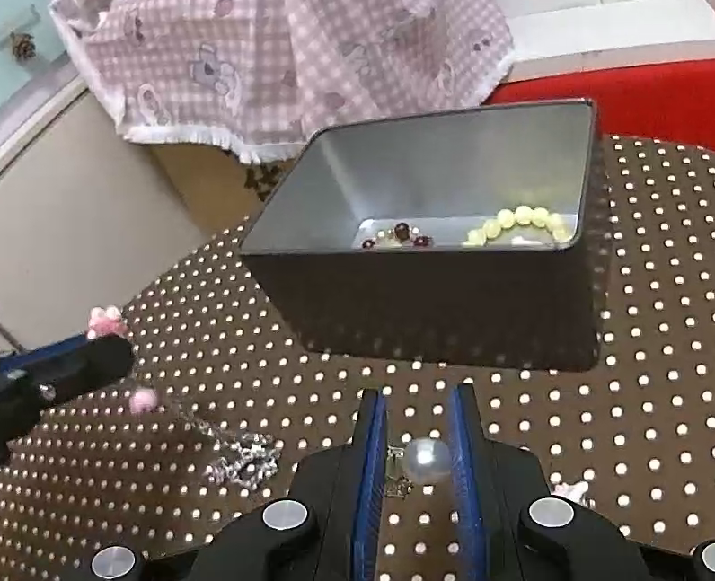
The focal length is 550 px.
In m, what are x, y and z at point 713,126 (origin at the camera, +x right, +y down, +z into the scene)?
(0.774, -0.362, 1.000)

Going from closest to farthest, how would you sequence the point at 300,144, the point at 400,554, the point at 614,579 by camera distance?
the point at 614,579
the point at 400,554
the point at 300,144

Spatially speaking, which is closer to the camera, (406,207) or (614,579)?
(614,579)

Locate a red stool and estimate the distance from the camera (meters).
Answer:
[639, 98], 1.018 meters

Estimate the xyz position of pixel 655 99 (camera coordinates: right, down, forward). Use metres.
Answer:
(0.624, -0.408, 1.007)

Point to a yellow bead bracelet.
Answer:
(518,219)

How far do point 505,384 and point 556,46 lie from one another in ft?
3.637

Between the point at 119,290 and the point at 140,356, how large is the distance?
2.264 ft

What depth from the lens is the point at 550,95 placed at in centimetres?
109.0

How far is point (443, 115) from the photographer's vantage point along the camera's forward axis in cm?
24.9

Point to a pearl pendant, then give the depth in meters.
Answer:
[428,459], 0.126 meters

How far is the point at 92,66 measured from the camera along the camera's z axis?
0.843 metres

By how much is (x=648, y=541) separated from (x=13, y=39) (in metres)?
1.112

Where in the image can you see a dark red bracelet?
(397, 237)

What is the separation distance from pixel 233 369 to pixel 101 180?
2.538ft

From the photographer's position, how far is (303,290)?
23.5 centimetres

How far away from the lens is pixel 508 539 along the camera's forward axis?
74 millimetres

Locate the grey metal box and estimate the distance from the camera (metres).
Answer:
(424, 300), 0.209 metres

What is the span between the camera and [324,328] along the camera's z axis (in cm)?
25.3

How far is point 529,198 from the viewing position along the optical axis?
0.267 meters

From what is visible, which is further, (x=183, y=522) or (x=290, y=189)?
(x=290, y=189)

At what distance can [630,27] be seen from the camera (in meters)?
1.046
